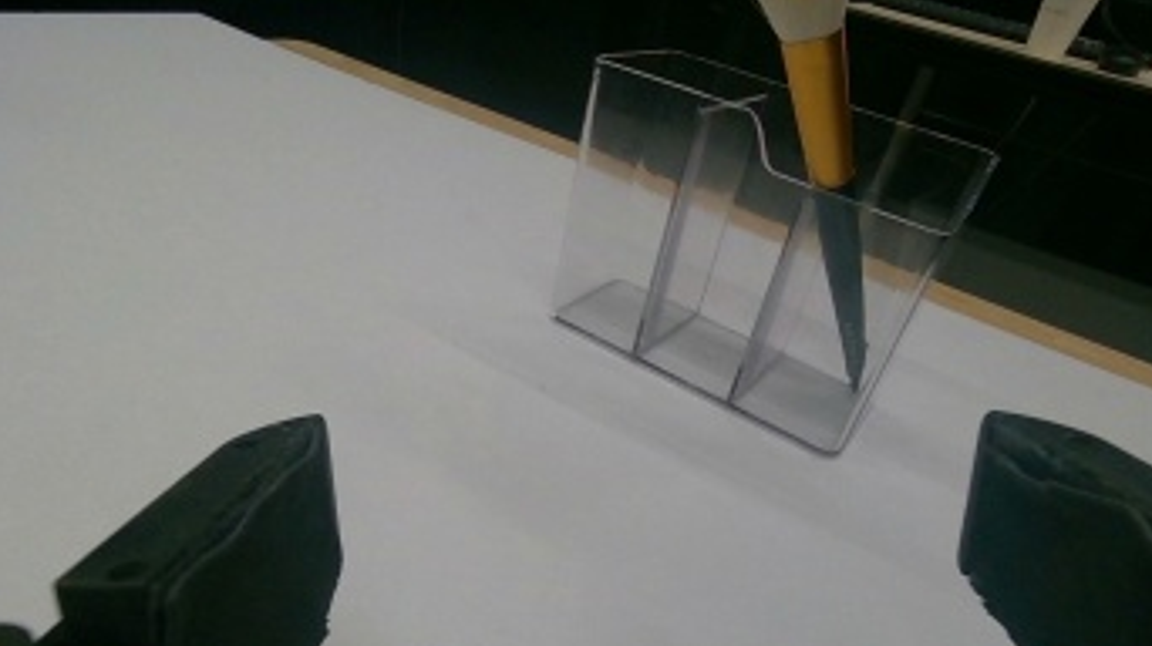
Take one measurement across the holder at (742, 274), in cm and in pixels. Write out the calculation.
Physical span ≈ 12.3 cm
Opposite edges: (583, 142), (912, 306)
Span in the image = √((912 − 583)² + (306 − 142)²) = 368 px
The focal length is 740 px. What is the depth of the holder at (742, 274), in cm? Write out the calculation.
Depth = focal length × physical span ÷ span in the image = 740 × 12.3 ÷ 368 = 24.7 cm
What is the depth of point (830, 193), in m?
0.219
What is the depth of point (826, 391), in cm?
25.0
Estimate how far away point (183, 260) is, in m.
0.283
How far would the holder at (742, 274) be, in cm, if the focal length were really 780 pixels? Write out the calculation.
Depth = focal length × physical span ÷ span in the image = 780 × 12.3 ÷ 368 = 26.1 cm
